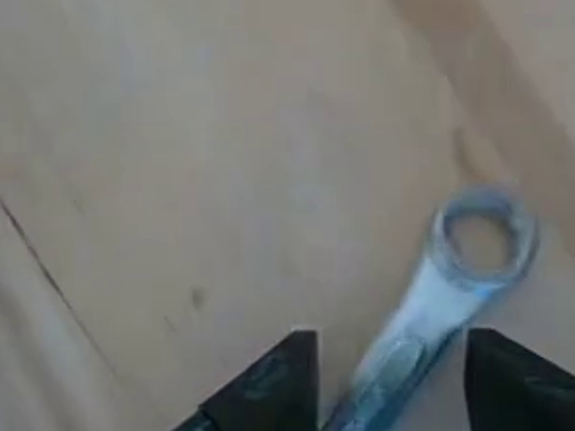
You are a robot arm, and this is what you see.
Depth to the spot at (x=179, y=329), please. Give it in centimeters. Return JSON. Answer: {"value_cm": 12.1}
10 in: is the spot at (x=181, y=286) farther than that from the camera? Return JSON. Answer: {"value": false}
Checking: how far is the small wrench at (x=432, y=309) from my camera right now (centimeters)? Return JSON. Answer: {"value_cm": 11.8}
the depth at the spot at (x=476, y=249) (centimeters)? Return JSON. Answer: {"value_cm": 12.2}
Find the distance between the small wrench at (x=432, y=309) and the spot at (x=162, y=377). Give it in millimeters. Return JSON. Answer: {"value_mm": 53}
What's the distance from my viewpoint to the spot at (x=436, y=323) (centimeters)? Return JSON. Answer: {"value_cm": 11.7}
